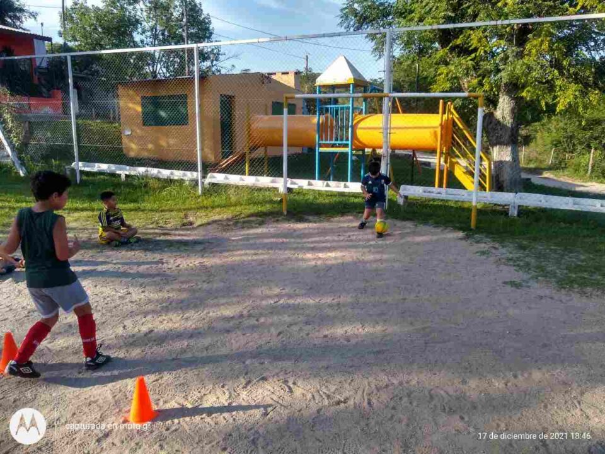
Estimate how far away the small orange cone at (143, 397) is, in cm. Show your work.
Edge pixels: (143, 376), (132, 423)
Real size ≈ 28.3 cm
Apparent size = √((143 − 132)² + (423 − 376)²) = 48 px
Focal length ≈ 470 px
Distance = focal length × real size ÷ apparent size = 470 × 28.3 ÷ 48 = 277.1 cm
